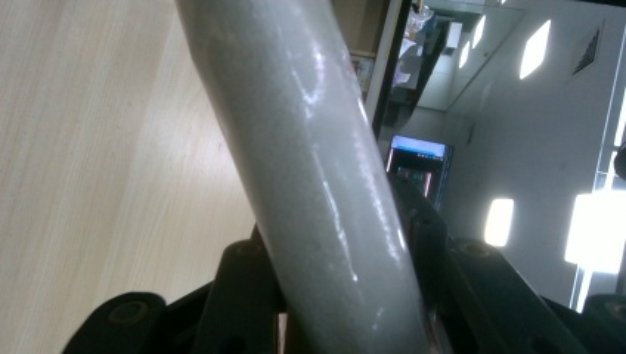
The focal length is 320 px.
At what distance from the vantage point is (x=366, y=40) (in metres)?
1.85

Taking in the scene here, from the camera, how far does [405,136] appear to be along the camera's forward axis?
3942 mm

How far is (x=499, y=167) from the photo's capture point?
3.56 m

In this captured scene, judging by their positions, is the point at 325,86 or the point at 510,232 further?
the point at 510,232

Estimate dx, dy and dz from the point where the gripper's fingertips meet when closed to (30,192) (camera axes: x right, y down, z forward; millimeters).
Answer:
(-169, 2, 68)

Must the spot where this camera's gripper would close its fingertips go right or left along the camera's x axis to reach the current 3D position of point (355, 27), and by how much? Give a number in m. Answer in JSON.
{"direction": "right", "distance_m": 0.240}

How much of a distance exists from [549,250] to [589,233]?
0.35m

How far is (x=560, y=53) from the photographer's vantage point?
10.327ft

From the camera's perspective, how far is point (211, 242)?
0.44 metres

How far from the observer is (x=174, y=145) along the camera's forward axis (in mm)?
307

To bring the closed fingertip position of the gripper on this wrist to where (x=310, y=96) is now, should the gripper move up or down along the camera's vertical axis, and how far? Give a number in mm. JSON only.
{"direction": "up", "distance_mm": 21}

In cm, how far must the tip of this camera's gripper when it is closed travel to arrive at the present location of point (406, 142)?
399.1

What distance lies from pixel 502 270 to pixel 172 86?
0.29m

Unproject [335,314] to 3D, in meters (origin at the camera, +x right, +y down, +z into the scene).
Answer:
(0.005, 0.027, 0.064)

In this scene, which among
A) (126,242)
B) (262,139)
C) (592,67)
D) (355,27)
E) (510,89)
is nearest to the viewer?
(262,139)

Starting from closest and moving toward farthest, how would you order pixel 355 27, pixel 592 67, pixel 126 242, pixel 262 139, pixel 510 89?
pixel 262 139 → pixel 126 242 → pixel 355 27 → pixel 592 67 → pixel 510 89

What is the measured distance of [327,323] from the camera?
0.06 metres

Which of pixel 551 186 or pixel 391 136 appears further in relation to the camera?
pixel 391 136

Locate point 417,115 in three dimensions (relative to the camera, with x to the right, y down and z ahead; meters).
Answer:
(1.338, -0.782, 4.100)

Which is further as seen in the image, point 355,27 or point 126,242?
point 355,27

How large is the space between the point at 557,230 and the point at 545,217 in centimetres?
16.0

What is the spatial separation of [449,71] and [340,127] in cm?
458.5

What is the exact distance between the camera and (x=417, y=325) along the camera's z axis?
67 millimetres

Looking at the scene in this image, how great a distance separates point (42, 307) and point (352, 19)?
1979 millimetres

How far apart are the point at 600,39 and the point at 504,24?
4.173ft

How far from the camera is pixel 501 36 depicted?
13.012ft

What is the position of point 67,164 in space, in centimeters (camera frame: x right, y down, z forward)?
(-15.3, -0.8, 19.9)
